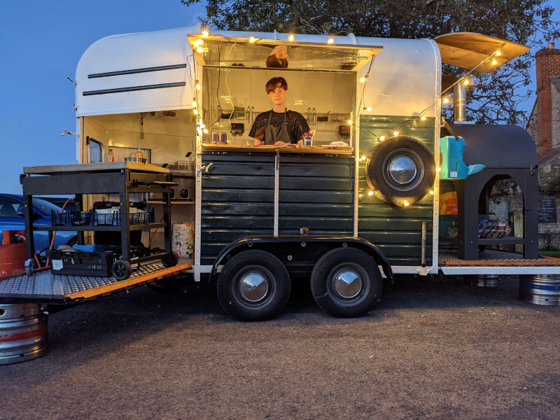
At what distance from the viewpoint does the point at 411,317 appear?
483 cm

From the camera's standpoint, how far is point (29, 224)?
4383 millimetres

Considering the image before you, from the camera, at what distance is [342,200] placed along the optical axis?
5.09 meters

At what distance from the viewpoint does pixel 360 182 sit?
510cm

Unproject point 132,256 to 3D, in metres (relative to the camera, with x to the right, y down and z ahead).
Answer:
(-1.63, 0.52, 4.53)

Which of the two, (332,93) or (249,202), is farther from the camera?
(332,93)

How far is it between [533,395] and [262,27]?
8708 mm

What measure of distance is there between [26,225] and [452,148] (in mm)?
5020

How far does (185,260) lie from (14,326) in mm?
2434

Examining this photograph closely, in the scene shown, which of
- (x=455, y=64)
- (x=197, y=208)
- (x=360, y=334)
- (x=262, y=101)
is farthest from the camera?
(x=262, y=101)

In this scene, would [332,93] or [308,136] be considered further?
[332,93]

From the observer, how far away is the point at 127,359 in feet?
11.5

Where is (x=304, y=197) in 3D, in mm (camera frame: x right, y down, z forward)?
(297, -151, 5039)

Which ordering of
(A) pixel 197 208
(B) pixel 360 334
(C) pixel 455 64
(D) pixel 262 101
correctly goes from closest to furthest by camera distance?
(B) pixel 360 334 < (A) pixel 197 208 < (C) pixel 455 64 < (D) pixel 262 101

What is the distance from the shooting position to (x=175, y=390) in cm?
288

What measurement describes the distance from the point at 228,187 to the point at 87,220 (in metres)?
1.59

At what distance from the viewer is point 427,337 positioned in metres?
4.06

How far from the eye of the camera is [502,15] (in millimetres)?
8977

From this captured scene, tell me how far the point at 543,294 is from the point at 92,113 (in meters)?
6.44

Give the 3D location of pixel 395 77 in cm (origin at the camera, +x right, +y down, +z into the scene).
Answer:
(147, -168, 518)

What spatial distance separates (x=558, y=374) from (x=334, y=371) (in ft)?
5.70

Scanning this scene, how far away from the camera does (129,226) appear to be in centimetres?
413
